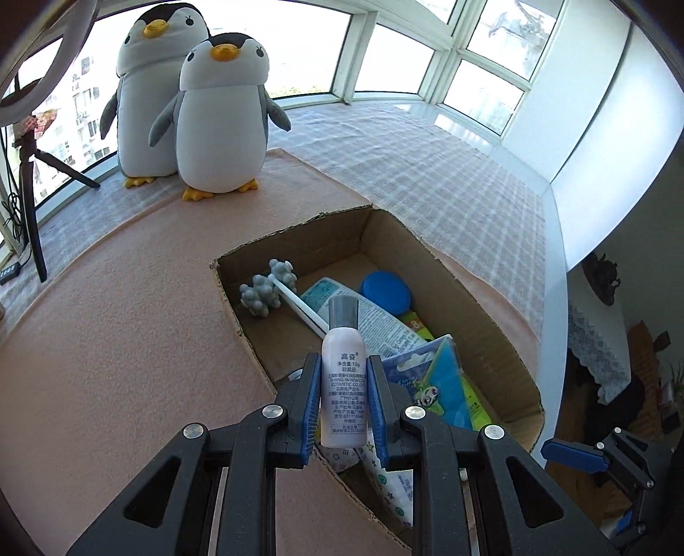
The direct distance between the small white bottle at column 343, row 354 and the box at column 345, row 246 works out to 7 inches.
